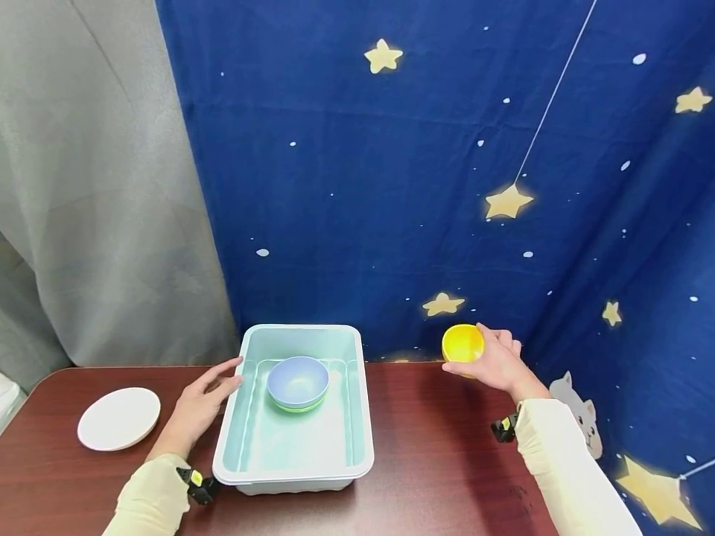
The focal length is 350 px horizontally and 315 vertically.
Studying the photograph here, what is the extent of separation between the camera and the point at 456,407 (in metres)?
0.705

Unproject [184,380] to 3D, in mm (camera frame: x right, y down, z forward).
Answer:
(-341, 246, 704)

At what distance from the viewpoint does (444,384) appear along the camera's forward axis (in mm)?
748

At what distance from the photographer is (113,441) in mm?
555

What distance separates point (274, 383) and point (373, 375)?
0.218 metres

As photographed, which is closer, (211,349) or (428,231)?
(428,231)

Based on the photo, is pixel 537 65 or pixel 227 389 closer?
pixel 537 65

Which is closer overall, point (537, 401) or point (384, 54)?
point (384, 54)

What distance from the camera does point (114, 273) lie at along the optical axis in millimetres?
556

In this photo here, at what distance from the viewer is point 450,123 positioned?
1.405 ft

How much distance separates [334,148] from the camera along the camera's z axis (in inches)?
17.29

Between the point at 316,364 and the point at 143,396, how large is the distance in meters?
0.295

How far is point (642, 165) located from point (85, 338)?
3.211 feet

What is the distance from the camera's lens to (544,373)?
2.460ft

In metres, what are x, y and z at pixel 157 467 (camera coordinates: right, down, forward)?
(-0.245, 0.272, 0.439)

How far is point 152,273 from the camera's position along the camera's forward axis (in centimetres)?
55.3

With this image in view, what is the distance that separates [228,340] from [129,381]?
8.34 inches

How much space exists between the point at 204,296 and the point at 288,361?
0.204m

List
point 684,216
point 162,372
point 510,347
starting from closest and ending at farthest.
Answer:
point 684,216, point 510,347, point 162,372

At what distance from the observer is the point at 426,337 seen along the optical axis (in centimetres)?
73.5

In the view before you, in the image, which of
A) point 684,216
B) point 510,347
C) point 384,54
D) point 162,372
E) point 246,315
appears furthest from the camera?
point 162,372

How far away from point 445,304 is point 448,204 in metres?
0.243

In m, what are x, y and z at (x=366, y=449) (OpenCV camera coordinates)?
(0.014, 0.288, 0.503)
